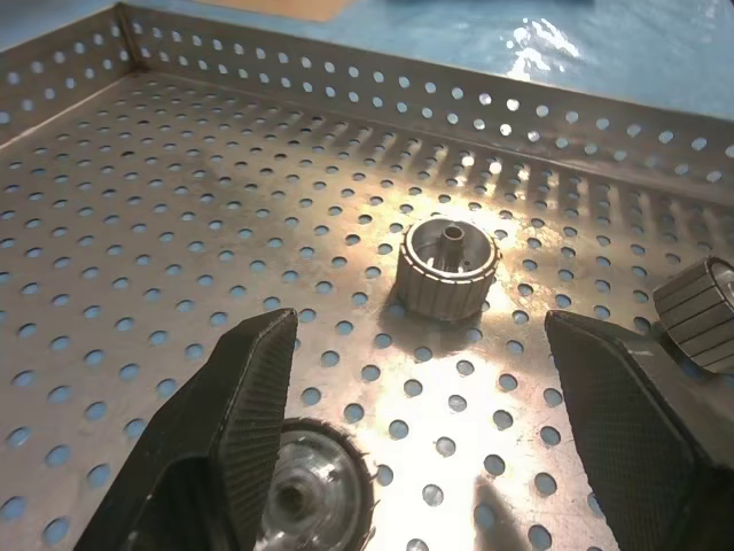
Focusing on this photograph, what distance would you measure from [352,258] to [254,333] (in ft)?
0.349

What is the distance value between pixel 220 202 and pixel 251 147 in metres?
0.048

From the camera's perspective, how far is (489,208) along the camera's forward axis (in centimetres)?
21.5

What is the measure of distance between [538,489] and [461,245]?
0.084 meters

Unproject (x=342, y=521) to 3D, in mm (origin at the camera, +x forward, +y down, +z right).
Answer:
(118, 64, -7)

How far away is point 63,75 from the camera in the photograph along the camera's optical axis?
10.26 inches

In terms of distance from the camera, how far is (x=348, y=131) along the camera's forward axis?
25.9 centimetres

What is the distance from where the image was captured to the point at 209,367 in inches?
2.98

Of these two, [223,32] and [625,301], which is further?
[223,32]

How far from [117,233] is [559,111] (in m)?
0.224

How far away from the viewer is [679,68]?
0.339 m

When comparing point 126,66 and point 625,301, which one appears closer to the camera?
point 625,301

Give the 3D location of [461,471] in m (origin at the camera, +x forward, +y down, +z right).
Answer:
(0.130, 0.056, 0.027)

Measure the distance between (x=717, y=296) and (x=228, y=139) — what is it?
0.233 m

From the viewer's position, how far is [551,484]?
0.128 m

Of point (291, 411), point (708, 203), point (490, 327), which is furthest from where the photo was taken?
point (708, 203)

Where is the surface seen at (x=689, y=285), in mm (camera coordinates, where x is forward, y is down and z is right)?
(158, 2, 114)

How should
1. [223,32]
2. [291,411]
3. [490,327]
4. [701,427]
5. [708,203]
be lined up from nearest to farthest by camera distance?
1. [701,427]
2. [291,411]
3. [490,327]
4. [708,203]
5. [223,32]

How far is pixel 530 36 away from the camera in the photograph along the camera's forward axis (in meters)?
0.377

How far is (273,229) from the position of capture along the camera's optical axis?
0.657 ft

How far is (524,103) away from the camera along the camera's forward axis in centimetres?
24.1

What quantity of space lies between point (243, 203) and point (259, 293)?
58 millimetres

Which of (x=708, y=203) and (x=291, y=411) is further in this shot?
(x=708, y=203)
